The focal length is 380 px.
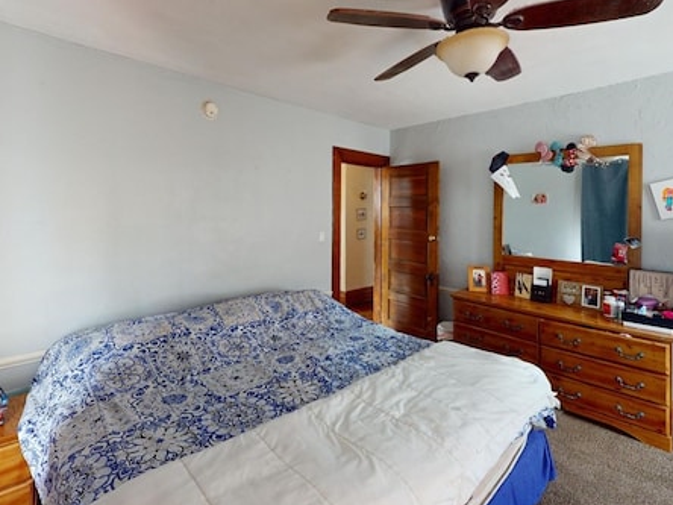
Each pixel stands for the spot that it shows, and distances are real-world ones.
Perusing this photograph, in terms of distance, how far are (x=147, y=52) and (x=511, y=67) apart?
2.04 meters

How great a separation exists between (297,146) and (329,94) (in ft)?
1.75

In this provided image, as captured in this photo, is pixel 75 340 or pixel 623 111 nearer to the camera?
pixel 75 340

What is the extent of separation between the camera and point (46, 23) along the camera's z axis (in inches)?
74.8

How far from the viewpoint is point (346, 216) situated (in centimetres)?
605

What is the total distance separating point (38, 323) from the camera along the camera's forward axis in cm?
205

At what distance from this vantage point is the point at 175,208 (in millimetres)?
2565

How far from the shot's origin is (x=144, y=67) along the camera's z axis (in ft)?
7.80

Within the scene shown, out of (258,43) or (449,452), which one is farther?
(258,43)

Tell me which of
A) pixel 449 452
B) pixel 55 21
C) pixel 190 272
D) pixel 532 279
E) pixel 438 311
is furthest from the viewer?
pixel 438 311

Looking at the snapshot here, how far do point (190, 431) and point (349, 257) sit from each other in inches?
188

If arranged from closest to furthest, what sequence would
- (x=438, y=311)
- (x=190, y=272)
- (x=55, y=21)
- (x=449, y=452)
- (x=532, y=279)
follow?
(x=449, y=452), (x=55, y=21), (x=190, y=272), (x=532, y=279), (x=438, y=311)

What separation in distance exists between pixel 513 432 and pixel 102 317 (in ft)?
7.49

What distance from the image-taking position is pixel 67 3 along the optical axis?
1.72m

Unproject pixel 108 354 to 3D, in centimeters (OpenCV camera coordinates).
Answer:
(-118, 52, 192)

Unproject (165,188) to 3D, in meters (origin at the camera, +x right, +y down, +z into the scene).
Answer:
(-1.15, -0.43, 2.51)

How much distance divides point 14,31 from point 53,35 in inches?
6.8

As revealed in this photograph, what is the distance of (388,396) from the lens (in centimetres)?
160

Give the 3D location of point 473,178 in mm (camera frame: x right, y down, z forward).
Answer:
(1305, -711, 3637)

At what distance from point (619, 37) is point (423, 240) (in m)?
2.19

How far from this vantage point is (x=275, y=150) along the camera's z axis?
313cm

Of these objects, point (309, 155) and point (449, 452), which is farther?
point (309, 155)

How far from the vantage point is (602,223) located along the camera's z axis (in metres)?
2.93
